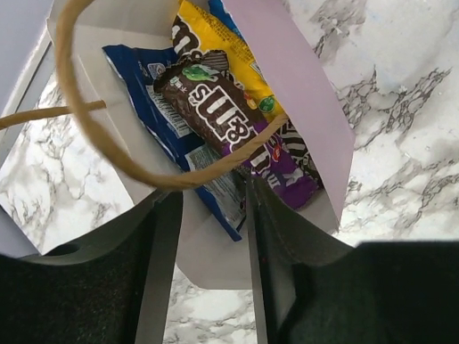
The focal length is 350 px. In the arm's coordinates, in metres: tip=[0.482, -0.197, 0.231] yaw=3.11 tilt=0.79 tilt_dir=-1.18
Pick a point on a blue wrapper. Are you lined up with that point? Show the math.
Blue wrapper: at (139, 66)
Going straight down, the gripper lands at: (264, 151)
Gap right in the picture ≈ -0.075 m
Gap up in the picture ≈ 0.052 m
Picture right, in the arm's axes = (cos(yaw), sin(yaw)) = (cos(3.11), sin(3.11)) = (-1.000, 0.032)
Picture up, in the arm's axes = (-sin(yaw), cos(yaw)) = (-0.032, -1.000)
Move = gap right · picture right + gap up · picture up = -0.075 · (-1.000, 0.032) + 0.052 · (-0.032, -1.000) = (0.073, -0.054) m
Goal = tip + move = (0.482, -0.197) + (0.073, -0.054) = (0.555, -0.251) m
Length of the move = √(0.073² + (-0.054)²) = 0.091 m
Lined up (within 0.02 m)? 0.091 ≥ 0.02, so no
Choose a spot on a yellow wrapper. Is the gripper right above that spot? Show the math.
Yellow wrapper: at (198, 33)
Going straight down, the gripper lands at: (264, 151)
Gap right in the picture ≈ -0.054 m
Gap up in the picture ≈ 0.075 m
Picture right, in the arm's axes = (cos(yaw), sin(yaw)) = (cos(3.11), sin(3.11)) = (-1.000, 0.032)
Picture up, in the arm's axes = (-sin(yaw), cos(yaw)) = (-0.032, -1.000)
Move = gap right · picture right + gap up · picture up = -0.054 · (-1.000, 0.032) + 0.075 · (-0.032, -1.000) = (0.052, -0.077) m
Goal = tip + move = (0.482, -0.197) + (0.052, -0.077) = (0.534, -0.274) m
Length of the move = √(0.052² + (-0.077)²) = 0.093 m
Lined up (within 0.02 m)? 0.093 ≥ 0.02, so no
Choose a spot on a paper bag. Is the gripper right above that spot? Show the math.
Paper bag: at (133, 19)
Going straight down, the gripper lands at: (264, 151)
Gap right in the picture ≈ -0.084 m
Gap up in the picture ≈ 0.081 m
Picture right, in the arm's axes = (cos(yaw), sin(yaw)) = (cos(3.11), sin(3.11)) = (-1.000, 0.032)
Picture up, in the arm's axes = (-sin(yaw), cos(yaw)) = (-0.032, -1.000)
Move = gap right · picture right + gap up · picture up = -0.084 · (-1.000, 0.032) + 0.081 · (-0.032, -1.000) = (0.081, -0.084) m
Goal = tip + move = (0.482, -0.197) + (0.081, -0.084) = (0.563, -0.281) m
Length of the move = √(0.081² + (-0.084)²) = 0.117 m
Lined up (within 0.02 m)? 0.117 ≥ 0.02, so no
